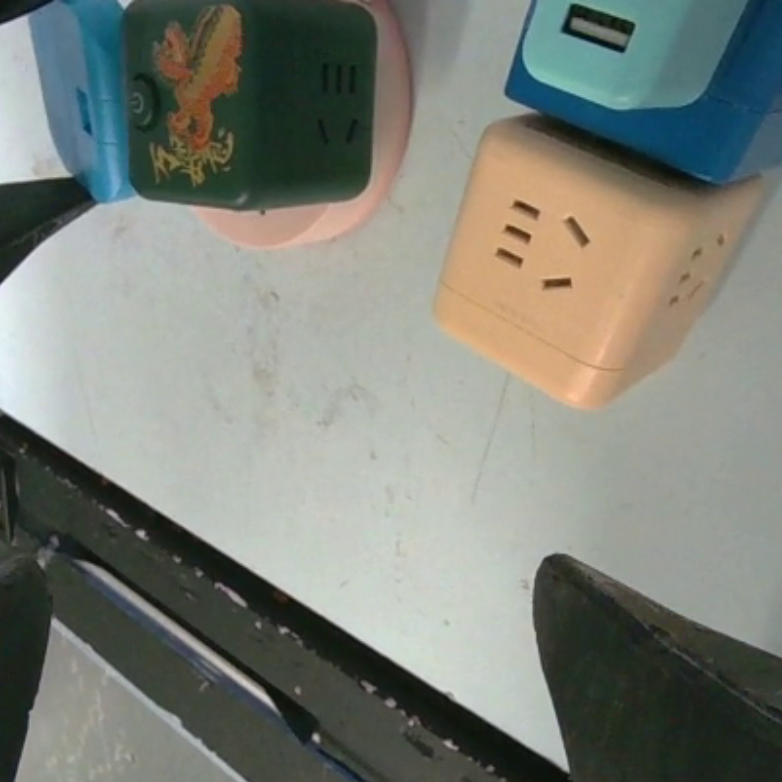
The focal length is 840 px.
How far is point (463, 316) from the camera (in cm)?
22.6
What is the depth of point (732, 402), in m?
0.25
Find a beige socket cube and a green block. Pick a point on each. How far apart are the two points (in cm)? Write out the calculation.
Beige socket cube: at (597, 238), depth ≈ 19.2 cm
Green block: at (252, 69), depth ≈ 21.9 cm
Difference across the image ≈ 9.6 cm
Depth difference = 21.9 - 19.2 = 2.7 cm
Distance = √(difference across the image² + depth difference²) = √(9.6² + 2.7²) = 10.0 cm
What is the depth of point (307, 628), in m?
0.41
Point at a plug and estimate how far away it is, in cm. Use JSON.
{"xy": [626, 53], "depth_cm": 14.2}
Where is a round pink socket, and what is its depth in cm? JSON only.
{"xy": [275, 229], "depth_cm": 30.8}
